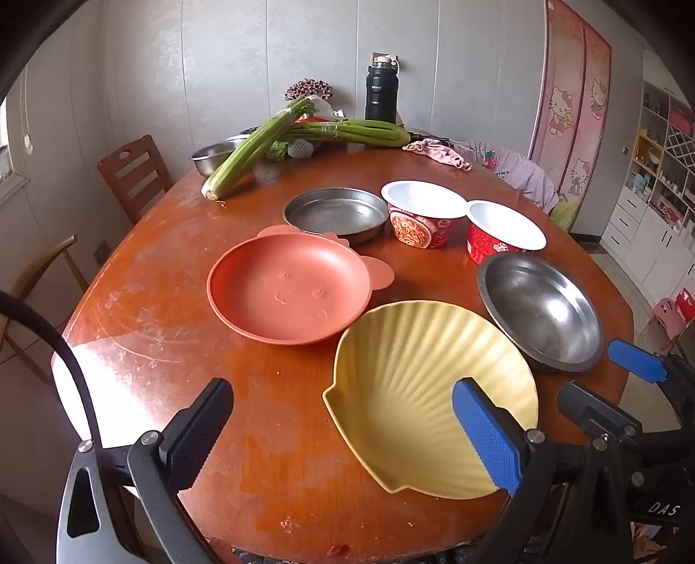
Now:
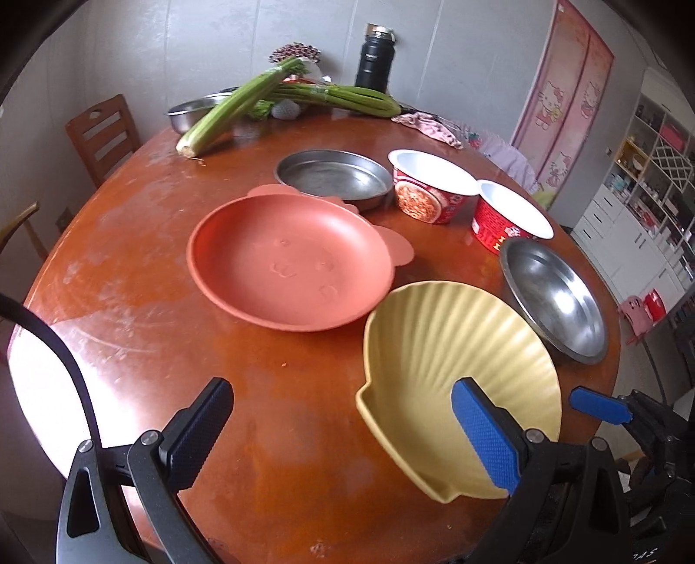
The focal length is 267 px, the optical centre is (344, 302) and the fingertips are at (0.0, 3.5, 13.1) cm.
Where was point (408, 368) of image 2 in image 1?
[382, 378]
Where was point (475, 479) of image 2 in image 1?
[432, 478]
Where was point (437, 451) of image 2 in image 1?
[398, 450]
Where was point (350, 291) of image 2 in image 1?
[336, 313]
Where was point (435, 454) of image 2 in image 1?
[395, 452]
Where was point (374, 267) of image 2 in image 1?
[356, 291]
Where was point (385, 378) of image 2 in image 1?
[357, 386]
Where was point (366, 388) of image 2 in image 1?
[330, 390]
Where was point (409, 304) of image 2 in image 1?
[386, 322]
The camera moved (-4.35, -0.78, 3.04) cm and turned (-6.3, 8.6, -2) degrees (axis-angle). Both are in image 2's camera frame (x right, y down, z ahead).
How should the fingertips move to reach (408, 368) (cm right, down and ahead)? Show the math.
In image 1: (382, 378)
Lens distortion: small
Without the rotation = (382, 378) rotated by (6.3, -8.6, 2) degrees = (339, 347)
Parallax in x = 339 - 408 = -69 px
Pixels from centre = 339 - 344 = -5 px
Depth = (focal length · move right - pixels from centre · move ahead) / parallax = (267 · (-4.35) - (-5) · 3.04) / (-69) = (-1161.45 - (-15.2)) / (-69) = -1146.25 / (-69) = 16.6 cm
Right of the camera ≈ 4.1 cm
Down from the camera ≈ 4.3 cm
From the fingertips = (right, down, depth) - fingertips = (4.1, 4.3, 16.6) - (0.0, 3.5, 13.1) = (4.1, 0.8, 3.5) cm
Is that point where the fingertips would close? no
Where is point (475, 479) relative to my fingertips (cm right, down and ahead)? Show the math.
In image 1: (432, 478)
Lens distortion: too large to triangulate
Depth by eye ≈ 11.2 cm
Right of the camera ≈ 7.3 cm
Down from the camera ≈ 10.0 cm
From the fingertips = (right, down, depth) - fingertips = (7.3, 10.0, 11.2) - (0.0, 3.5, 13.1) = (7.3, 6.5, -1.9) cm
Is that point where the fingertips would close? no
